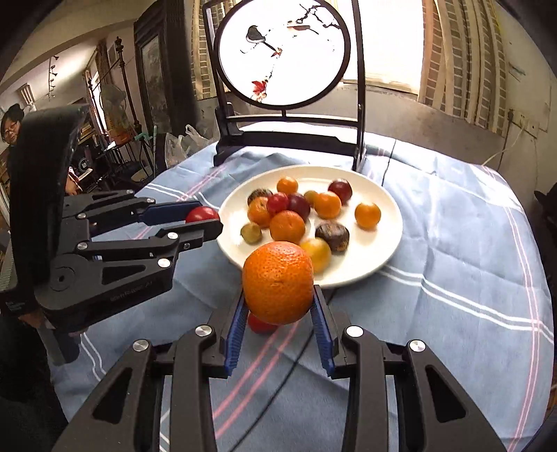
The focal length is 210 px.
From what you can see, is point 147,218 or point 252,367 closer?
point 147,218

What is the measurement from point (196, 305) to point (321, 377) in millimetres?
158

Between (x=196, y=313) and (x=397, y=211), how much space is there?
285mm

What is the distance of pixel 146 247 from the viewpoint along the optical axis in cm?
10.4

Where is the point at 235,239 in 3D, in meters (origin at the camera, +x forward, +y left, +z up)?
(0.284, 0.059, -0.004)

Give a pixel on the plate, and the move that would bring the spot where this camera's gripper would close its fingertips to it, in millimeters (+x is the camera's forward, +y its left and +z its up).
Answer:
(386, 209), offset (149, -152, 76)

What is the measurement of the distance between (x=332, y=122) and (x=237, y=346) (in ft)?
1.39

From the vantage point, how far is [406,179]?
376 mm

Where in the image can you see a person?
(12, 129)

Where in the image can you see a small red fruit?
(259,324)

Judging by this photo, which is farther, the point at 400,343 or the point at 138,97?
the point at 138,97

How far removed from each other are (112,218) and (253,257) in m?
0.12

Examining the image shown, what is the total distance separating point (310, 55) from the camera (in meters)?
0.30

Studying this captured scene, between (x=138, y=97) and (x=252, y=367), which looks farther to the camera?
(x=138, y=97)

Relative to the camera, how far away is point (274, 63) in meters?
0.34

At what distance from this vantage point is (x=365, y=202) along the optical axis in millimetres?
272

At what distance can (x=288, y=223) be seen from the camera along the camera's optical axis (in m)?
0.26

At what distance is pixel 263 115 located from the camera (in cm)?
43.8

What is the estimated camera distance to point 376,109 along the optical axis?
84.1 centimetres

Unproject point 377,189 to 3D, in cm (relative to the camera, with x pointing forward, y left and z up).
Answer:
(30.5, -15.3, 7.4)
